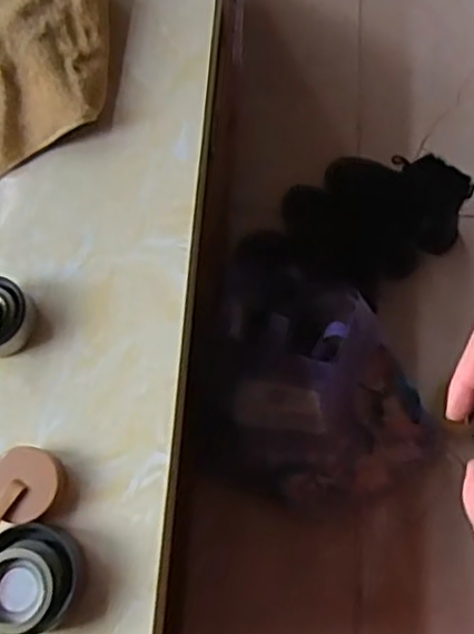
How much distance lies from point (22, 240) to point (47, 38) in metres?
0.188

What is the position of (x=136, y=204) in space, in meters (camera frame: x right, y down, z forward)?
(-0.094, -0.105, 0.681)

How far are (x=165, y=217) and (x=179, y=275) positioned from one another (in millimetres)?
60

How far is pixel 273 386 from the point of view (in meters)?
0.849

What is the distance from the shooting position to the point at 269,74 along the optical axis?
1316mm

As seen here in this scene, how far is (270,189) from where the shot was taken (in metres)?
1.244

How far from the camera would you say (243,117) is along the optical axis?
1.277 meters

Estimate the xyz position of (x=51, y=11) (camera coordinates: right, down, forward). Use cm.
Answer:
(-17.5, -28.7, 67.6)

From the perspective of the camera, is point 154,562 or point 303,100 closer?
point 154,562

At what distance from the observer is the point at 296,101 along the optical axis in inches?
51.25

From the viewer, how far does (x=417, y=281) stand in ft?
3.842

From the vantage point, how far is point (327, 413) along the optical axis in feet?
2.755

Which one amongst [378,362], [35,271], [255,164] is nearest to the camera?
[35,271]

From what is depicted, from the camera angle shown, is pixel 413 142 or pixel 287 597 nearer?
pixel 287 597

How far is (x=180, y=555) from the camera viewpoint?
997 mm

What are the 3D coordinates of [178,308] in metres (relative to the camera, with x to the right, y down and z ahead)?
(-0.051, -0.008, 0.646)

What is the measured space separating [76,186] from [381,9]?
3.081 ft

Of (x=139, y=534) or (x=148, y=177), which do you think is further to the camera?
(x=148, y=177)

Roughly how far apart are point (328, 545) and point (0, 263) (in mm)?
604

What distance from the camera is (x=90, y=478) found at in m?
0.604

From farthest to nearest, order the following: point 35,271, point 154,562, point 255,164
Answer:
point 255,164 > point 35,271 > point 154,562

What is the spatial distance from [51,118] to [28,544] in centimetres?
36.7
